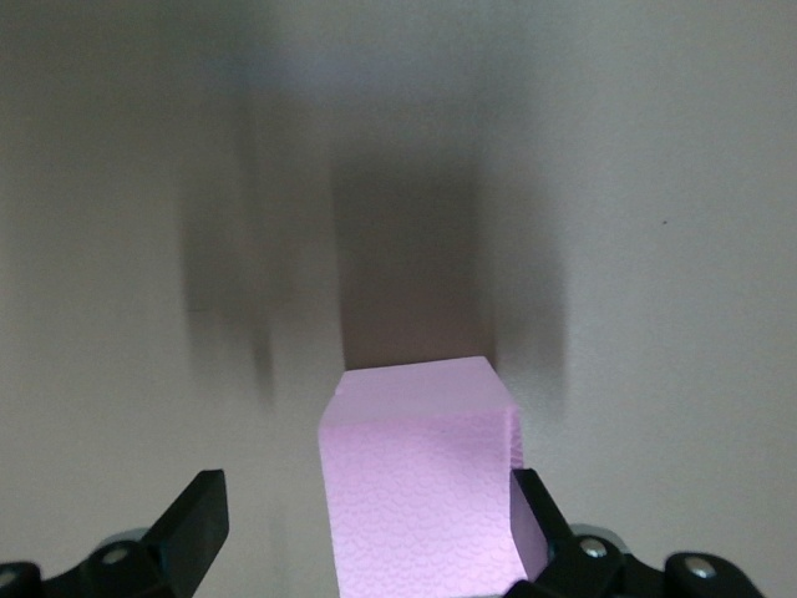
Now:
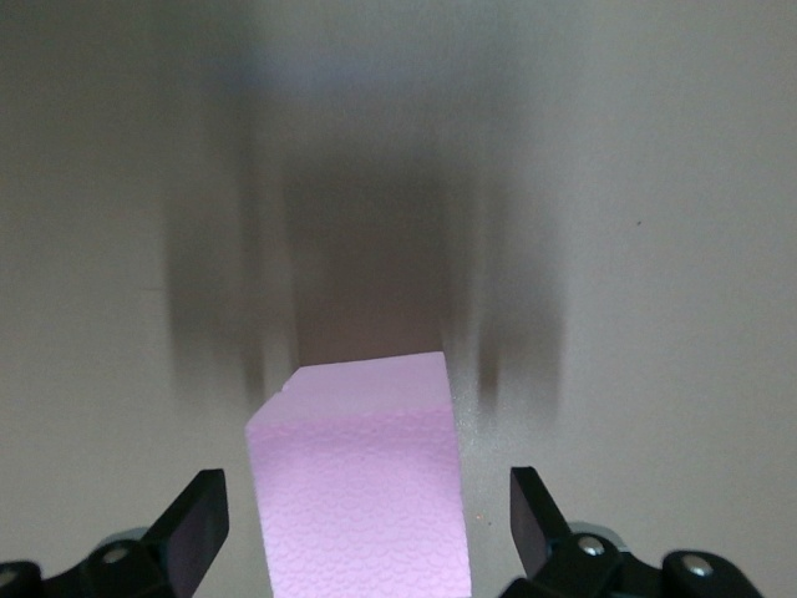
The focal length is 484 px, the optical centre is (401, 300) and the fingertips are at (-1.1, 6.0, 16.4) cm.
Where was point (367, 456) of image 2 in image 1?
[435, 456]
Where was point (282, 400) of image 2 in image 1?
[344, 402]
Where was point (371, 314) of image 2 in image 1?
[408, 315]
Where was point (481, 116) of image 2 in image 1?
[498, 118]
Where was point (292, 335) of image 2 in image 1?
[336, 338]
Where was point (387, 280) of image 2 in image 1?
[421, 281]
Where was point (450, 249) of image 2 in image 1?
[478, 249]
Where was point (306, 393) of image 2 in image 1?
[366, 395]
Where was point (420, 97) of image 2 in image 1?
[435, 98]
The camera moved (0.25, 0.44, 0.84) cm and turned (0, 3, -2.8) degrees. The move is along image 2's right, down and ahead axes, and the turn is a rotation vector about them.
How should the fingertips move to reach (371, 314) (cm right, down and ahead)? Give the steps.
In image 1: (408, 315)
Lens distortion: small, but the parallax is too slight for a reliable depth
Estimated depth ≈ 19.1 cm
Right of the camera = (x − centre x) × depth ÷ focal length = (371 − 401) × 19.1 ÷ 484 = -1.2 cm
Down from the camera = (y − centre y) × depth ÷ focal length = (314 − 300) × 19.1 ÷ 484 = 0.6 cm
From the fingertips = (right, down, depth) − fingertips = (-1.2, 0.6, 19.1) − (-1.1, 6.0, 16.4) = (-0.1, -5.4, 2.7) cm
Is that point where the fingertips would close? no
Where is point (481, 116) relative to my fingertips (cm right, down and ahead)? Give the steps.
In image 1: (498, 118)
Lens distortion: small
With the camera's turn undone = (498, 118) rotated by (0, -3, 2.8) degrees = (481, 124)
Disparity in y = 124 − 116 = 8 px, too small to triangulate
Estimated depth ≈ 17.9 cm
Right of the camera = (x − centre x) × depth ÷ focal length = (481 − 401) × 17.9 ÷ 484 = 3.0 cm
Down from the camera = (y − centre y) × depth ÷ focal length = (116 − 300) × 17.9 ÷ 484 = -6.8 cm
From the fingertips = (right, down, depth) − fingertips = (3.0, -6.8, 17.9) − (-1.1, 6.0, 16.4) = (4.1, -12.8, 1.5) cm
Is that point where the fingertips would close? no
